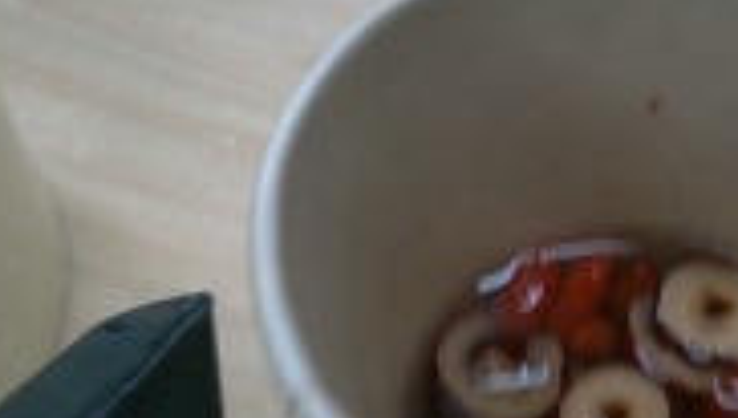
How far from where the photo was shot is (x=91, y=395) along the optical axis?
2.88 inches

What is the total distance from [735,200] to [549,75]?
34 mm

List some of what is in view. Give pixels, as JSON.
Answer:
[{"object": "cup", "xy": [703, 298]}]

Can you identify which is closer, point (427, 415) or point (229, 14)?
point (427, 415)

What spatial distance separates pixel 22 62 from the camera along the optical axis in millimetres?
232

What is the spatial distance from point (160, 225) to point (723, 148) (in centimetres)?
11.7

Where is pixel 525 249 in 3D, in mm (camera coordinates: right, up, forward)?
(24, -6, 135)

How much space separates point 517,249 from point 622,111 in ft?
0.09

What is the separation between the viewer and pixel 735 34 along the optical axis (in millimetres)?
105

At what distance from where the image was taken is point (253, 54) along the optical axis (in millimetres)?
222

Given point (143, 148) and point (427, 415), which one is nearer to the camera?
point (427, 415)

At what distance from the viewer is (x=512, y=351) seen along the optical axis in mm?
121

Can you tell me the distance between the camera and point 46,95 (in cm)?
22.2

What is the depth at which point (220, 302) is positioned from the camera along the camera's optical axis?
17.4 centimetres

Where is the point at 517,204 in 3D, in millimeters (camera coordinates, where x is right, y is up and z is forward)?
(22, 1, 128)

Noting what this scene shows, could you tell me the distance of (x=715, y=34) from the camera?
0.11 meters

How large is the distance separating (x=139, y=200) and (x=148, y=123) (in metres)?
0.02
